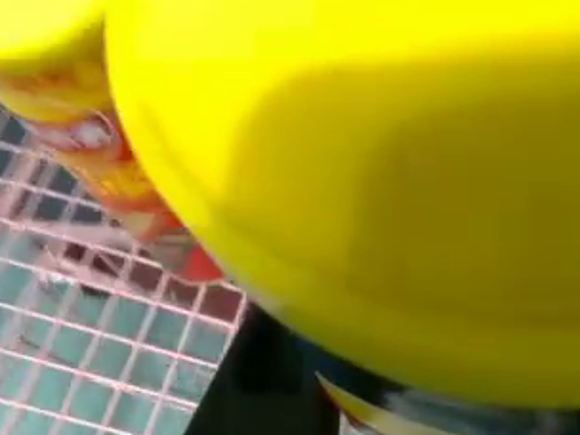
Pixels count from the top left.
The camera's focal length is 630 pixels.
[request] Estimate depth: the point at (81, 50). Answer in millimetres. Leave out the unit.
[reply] 218
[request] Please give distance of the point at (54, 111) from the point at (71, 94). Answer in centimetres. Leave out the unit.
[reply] 1.1
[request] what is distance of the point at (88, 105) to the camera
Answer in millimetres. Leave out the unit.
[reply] 238
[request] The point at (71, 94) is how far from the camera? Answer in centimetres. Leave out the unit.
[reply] 23.2
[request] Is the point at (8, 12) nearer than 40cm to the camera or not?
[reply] yes
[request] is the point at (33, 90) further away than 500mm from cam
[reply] no
